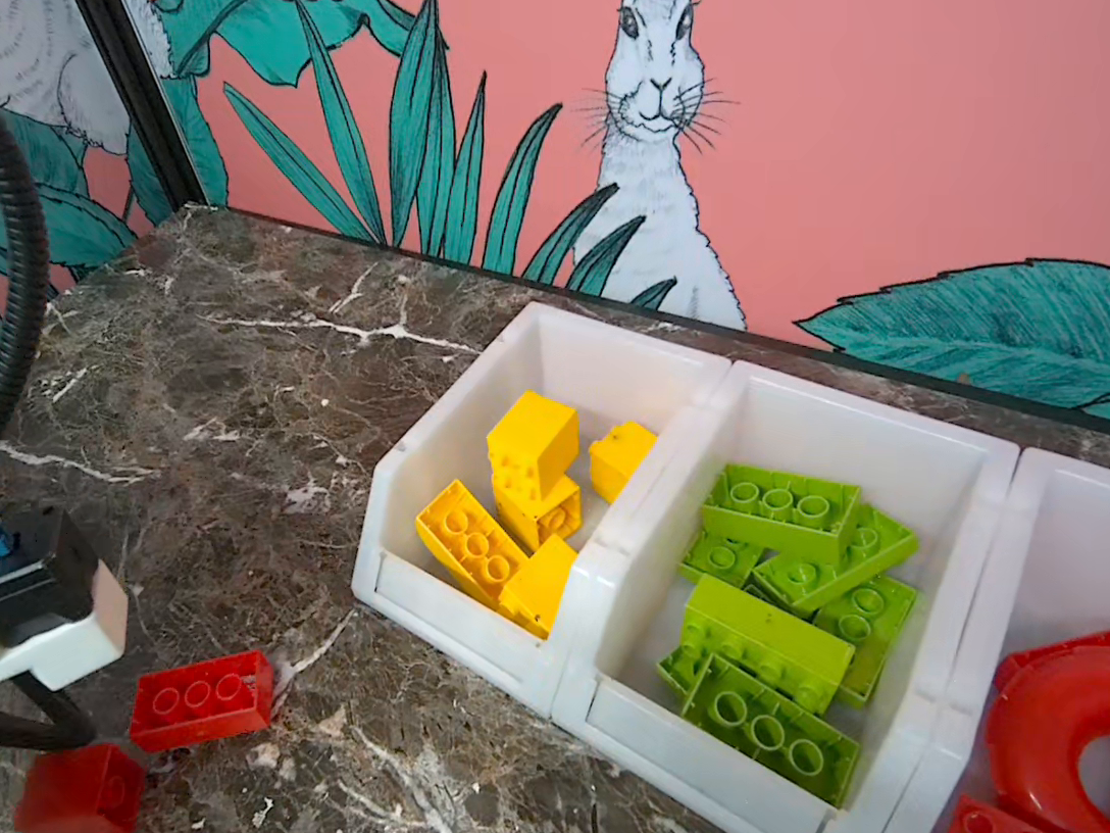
### The long brick at column 202, row 701 length? [millimeters]
I make the long brick at column 202, row 701 about 72 millimetres.

### Determine the physical width of the long brick at column 202, row 701. [millimeters]
The long brick at column 202, row 701: about 38 millimetres.

### What is the Euclidean distance between the short brick at column 80, row 790 and the long brick at column 202, row 701? [millimeters]
I get 60 millimetres.

